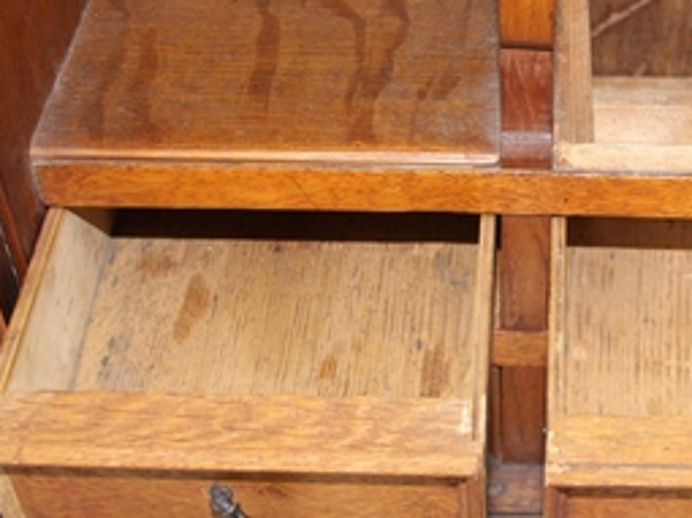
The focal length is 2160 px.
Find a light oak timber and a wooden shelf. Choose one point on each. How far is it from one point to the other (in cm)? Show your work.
Light oak timber: pixel (535, 196), depth: about 115.5 cm
Wooden shelf: pixel (283, 36), depth: about 121.2 cm
Offset across the image: about 17.0 cm
Depth offset = 121.2 - 115.5 = 5.7 cm
Total distance = sqrt(offset across the image^2 + depth offset^2) = sqrt(17.0^2 + 5.7^2) = 17.9 cm
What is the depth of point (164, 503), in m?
1.117
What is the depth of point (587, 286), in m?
1.297
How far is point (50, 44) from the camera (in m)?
1.175
